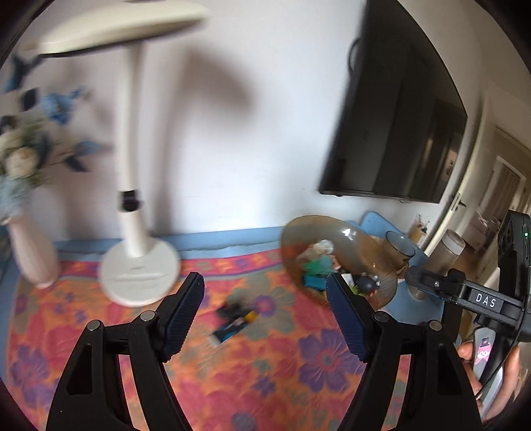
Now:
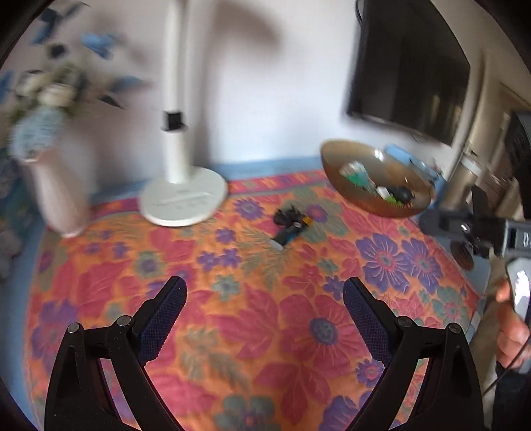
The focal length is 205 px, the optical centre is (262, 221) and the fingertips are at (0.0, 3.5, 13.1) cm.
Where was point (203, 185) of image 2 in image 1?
[157, 265]
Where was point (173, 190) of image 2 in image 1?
[128, 267]
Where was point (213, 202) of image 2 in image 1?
[164, 284]
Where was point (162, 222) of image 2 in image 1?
[116, 299]
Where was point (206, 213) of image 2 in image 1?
[155, 296]
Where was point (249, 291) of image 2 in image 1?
[182, 381]
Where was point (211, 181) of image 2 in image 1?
[165, 261]
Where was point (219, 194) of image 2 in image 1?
[170, 276]
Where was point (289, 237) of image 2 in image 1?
[229, 334]
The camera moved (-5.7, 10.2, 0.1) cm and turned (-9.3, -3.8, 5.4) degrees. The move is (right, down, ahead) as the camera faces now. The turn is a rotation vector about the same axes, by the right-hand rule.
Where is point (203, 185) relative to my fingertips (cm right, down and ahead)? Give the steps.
Same point in image 1: (157, 265)
Lens distortion: too large to triangulate
Depth by eye ≈ 34.8 cm
Right of the camera ≈ -10.5 cm
Down from the camera ≈ -6.4 cm
From the fingertips = (right, down, depth) - fingertips = (-10.5, -6.4, 34.8) - (0.0, 3.5, 13.1) = (-10.5, -9.9, 21.7) cm
Would closing now pinch that exact spot? no
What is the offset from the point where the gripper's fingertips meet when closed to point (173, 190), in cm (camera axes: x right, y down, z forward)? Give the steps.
Same point in image 1: (128, 267)
Lens distortion: too large to triangulate
Depth by eye ≈ 32.8 cm
Right of the camera ≈ -15.5 cm
Down from the camera ≈ -5.3 cm
From the fingertips = (right, down, depth) - fingertips = (-15.5, -5.3, 32.8) - (0.0, 3.5, 13.1) = (-15.5, -8.8, 19.7) cm
Would closing now pinch that exact spot? no
